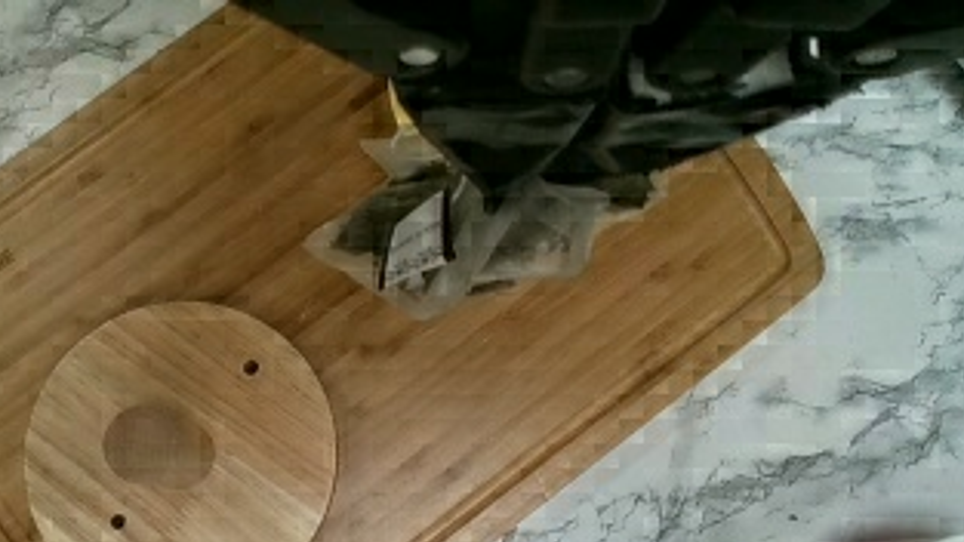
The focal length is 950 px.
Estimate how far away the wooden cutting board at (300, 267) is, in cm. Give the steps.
Actual size ≈ 29.5 cm
Opposite edges: (144, 69), (506, 528)
Size in the image = sqrt((506 - 144)^2 + (528 - 69)^2) = 585 px
Depth = focal length * actual size / size in the image = 950 * 29.5 / 585 = 47.9 cm
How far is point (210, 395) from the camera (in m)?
0.436
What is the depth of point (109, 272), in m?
0.472
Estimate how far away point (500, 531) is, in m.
0.456
